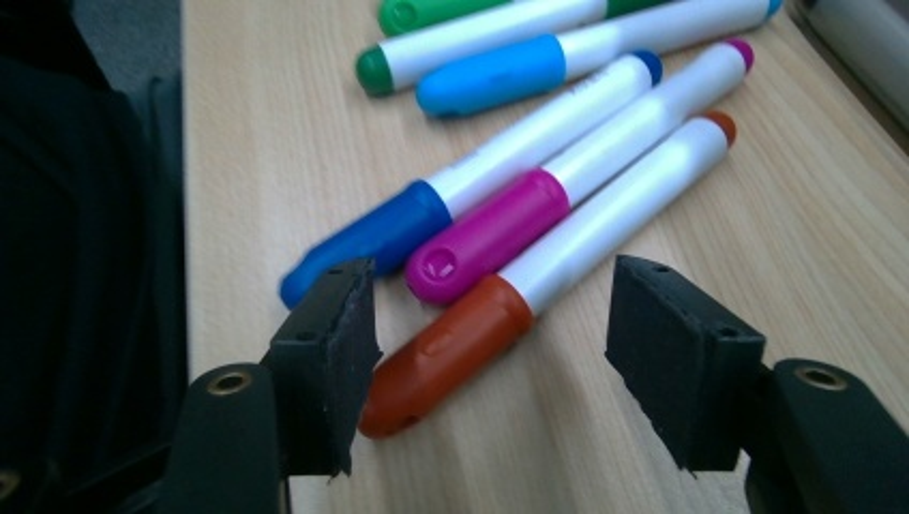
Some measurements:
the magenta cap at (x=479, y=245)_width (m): 0.016
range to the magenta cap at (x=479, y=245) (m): 0.118
